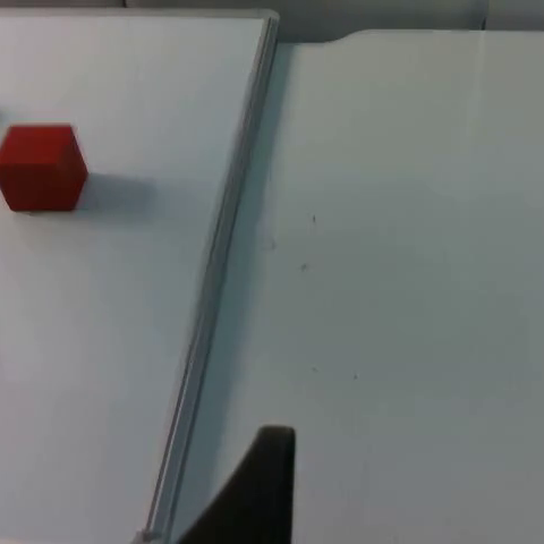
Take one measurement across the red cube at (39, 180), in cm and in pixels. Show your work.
True size ≈ 6.7 cm
Edge pixels: (39, 124), (39, 211)
Apparent size = 211 − 124 = 87 px
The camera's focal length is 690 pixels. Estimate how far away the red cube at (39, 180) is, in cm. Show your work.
Depth = focal length × true size ÷ apparent size = 690 × 6.7 ÷ 87 = 53.1 cm
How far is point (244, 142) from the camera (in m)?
0.603
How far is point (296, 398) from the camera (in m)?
0.440
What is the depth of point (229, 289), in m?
0.502
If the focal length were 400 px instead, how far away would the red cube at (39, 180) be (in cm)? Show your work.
Depth = focal length × true size ÷ apparent size = 400 × 6.7 ÷ 87 = 30.8 cm
